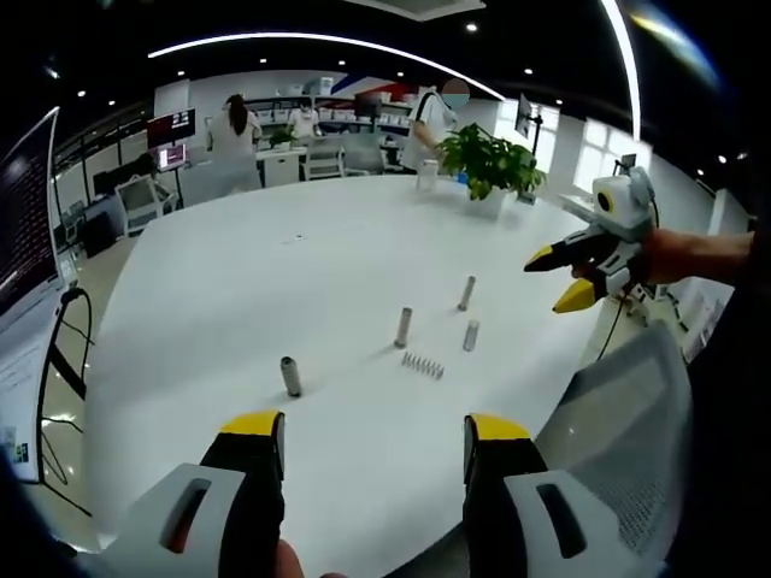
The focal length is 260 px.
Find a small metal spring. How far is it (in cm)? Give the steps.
Pixel: (418, 364)
Edges: (404, 357), (442, 373)
Span in pixels = √((442 - 404)² + (373 - 357)²) = 41 px
Actual span ≈ 5.1 cm
Depth = focal length · actual span / span in pixels = 260 · 5.1 / 41 = 32.3 cm
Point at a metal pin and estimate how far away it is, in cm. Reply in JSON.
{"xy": [472, 279], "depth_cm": 36.6}
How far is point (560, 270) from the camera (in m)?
0.574
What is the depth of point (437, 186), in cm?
119.3
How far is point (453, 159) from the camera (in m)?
0.778
